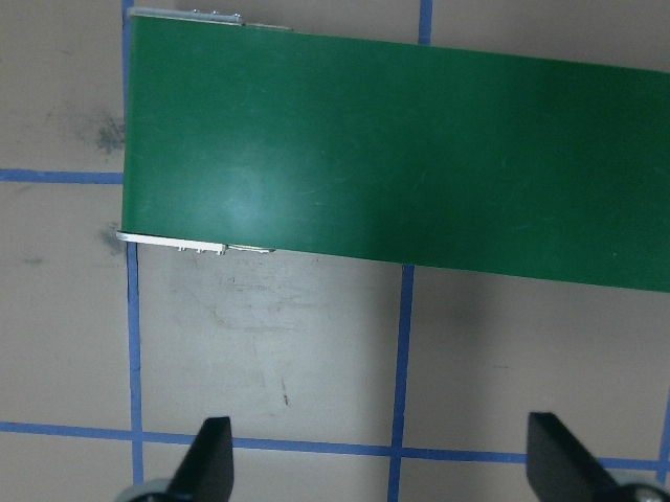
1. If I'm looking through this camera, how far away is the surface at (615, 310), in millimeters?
It's about 417 mm away.
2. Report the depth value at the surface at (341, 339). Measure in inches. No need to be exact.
It's roughly 17 in from the lens.
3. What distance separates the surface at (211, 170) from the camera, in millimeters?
Close to 342 mm.
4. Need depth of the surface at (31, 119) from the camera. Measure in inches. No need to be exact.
Somewhere near 16 in.
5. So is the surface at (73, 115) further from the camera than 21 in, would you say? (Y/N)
N.
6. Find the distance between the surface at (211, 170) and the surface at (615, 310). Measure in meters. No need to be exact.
Approximately 0.35 m.
